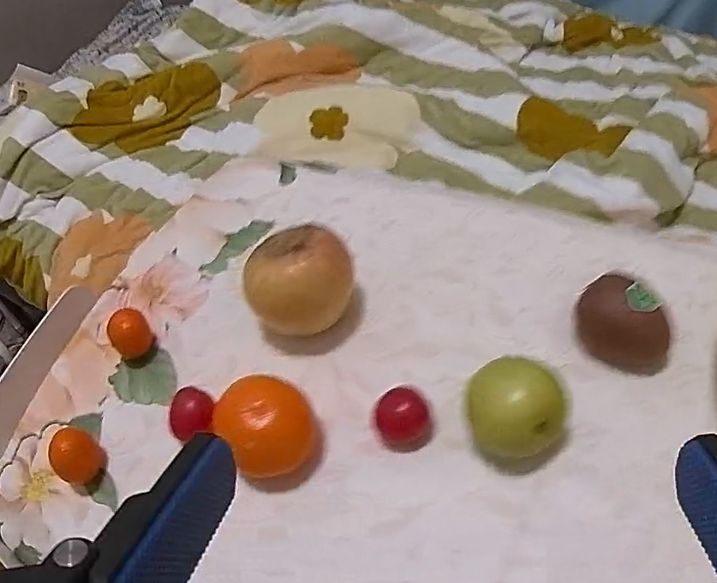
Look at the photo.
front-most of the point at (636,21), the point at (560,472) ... The point at (560,472).
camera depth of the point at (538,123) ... 28.3 inches.
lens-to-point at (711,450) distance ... 3.4 inches.
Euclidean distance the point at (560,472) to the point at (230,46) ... 42.5 inches.
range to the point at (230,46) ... 40.9 inches.
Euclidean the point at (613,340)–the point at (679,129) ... 22.3 inches.
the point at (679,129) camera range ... 25.7 inches.
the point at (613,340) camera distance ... 11.0 inches.
